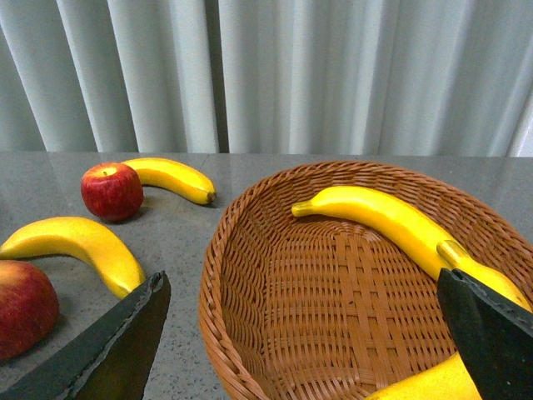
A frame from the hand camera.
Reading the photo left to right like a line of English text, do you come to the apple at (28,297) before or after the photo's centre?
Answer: Before.
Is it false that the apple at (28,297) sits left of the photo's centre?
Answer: No.
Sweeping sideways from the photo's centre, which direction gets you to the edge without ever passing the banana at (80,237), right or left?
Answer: Right.
